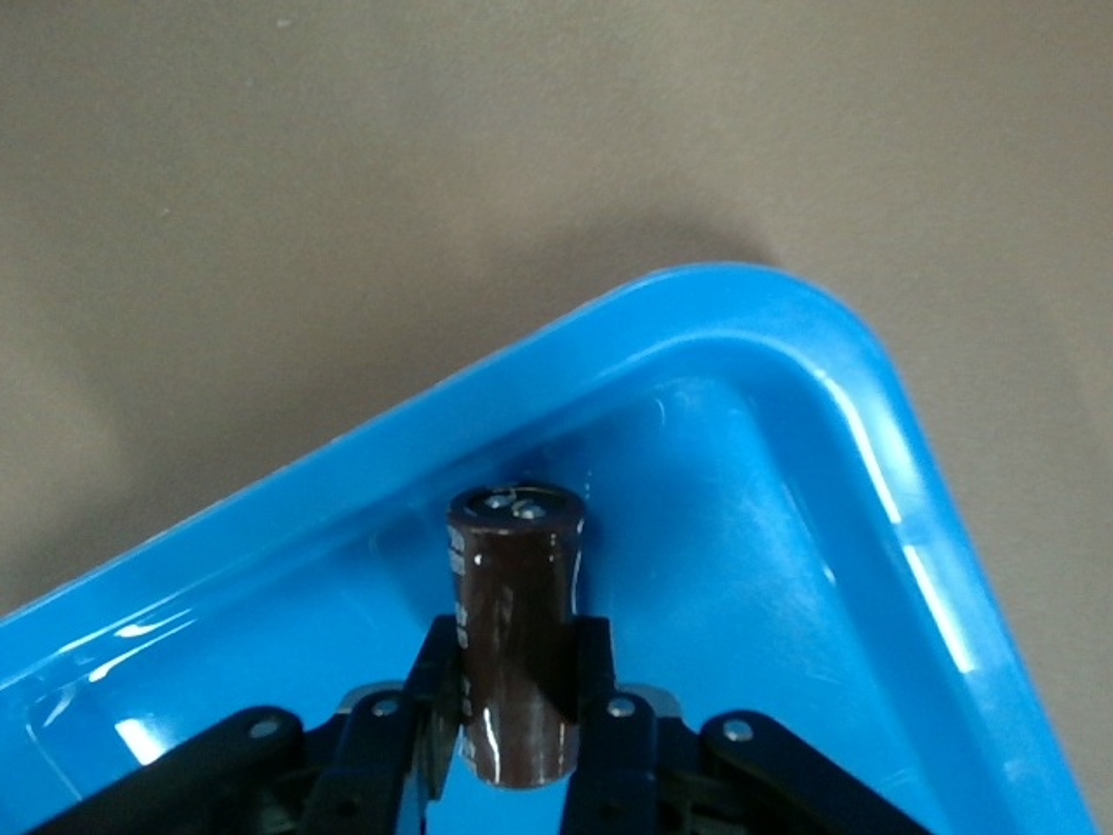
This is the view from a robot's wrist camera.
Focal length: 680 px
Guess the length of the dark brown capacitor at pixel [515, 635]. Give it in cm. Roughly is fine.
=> 6cm
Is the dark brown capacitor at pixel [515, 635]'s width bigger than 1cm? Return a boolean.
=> true
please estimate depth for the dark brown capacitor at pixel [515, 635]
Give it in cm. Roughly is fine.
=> 13cm
